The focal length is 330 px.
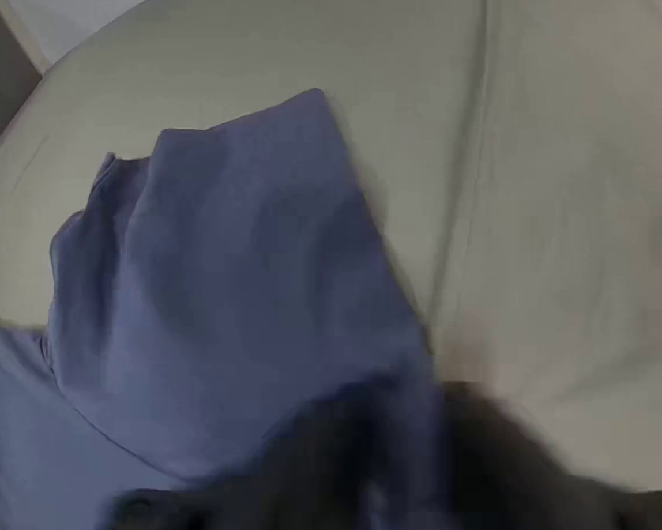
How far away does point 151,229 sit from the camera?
0.152 metres

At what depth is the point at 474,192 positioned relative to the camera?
129 millimetres

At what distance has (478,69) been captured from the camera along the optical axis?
0.161 m

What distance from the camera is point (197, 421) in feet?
0.387

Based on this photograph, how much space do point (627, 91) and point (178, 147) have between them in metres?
0.284

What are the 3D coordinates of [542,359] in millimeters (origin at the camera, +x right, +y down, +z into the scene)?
(74, 36, 97)

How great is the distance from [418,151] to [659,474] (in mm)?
182

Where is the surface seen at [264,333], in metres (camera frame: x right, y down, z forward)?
(-0.027, 0.026, 0.126)

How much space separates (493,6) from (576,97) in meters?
0.132

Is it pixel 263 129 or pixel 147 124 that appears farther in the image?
pixel 147 124

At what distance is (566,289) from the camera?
0.104m

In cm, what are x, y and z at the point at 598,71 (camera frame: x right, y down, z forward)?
(17.3, -13.4, 14.2)

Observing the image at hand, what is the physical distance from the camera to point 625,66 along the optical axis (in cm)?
13.9

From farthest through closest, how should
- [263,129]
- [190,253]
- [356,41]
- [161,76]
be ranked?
[161,76] > [356,41] > [263,129] > [190,253]

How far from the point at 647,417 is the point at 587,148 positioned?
133mm

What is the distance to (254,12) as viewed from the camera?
0.892ft

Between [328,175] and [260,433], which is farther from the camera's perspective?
[328,175]

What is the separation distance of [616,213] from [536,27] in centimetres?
17.7

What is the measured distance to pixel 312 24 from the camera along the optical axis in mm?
227

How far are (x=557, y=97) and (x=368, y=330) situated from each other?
0.551 feet

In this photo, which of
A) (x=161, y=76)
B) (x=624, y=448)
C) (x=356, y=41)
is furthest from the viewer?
(x=161, y=76)

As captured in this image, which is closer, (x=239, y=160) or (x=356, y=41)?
(x=239, y=160)

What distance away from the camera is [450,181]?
134mm
